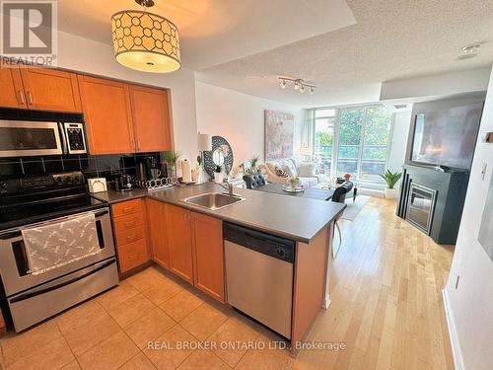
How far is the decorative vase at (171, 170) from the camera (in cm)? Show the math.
Edge pixels: (170, 162), (172, 177)
True size ≈ 21.3 cm
Apparent size = sqrt((172 - 170)^2 + (177 - 162)^2) = 15 px
Focal length ≈ 200 px
Distance = focal length * true size / apparent size = 200 * 21.3 / 15 = 284.0 cm
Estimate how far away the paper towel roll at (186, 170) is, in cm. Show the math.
Edge pixels: (185, 158), (187, 183)
True size ≈ 33.1 cm
Apparent size = sqrt((187 - 185)^2 + (183 - 158)^2) = 25 px
Distance = focal length * true size / apparent size = 200 * 33.1 / 25 = 264.8 cm
